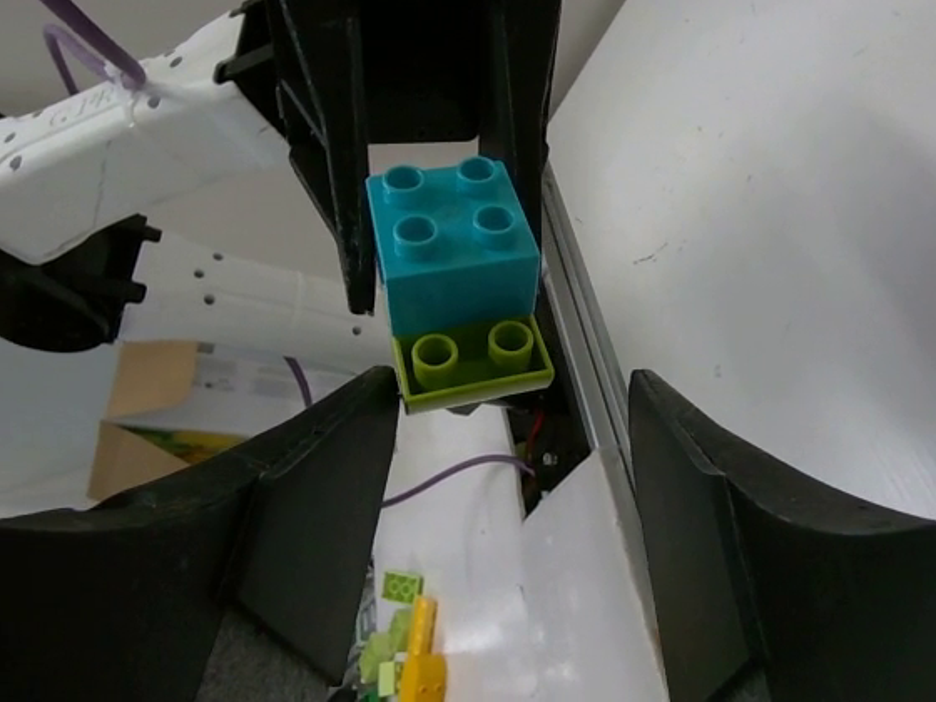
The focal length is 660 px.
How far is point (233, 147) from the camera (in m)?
0.30
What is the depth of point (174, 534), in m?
0.06
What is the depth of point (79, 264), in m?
0.39
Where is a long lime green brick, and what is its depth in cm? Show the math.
Location: (475, 363)
Opposite edges: (466, 325), (481, 402)
Apparent size = sqrt((481 - 466)^2 + (402 - 325)^2) = 78 px
Real size ≈ 1.7 cm
Depth = focal length * real size / apparent size = 660 * 1.7 / 78 = 14.4 cm
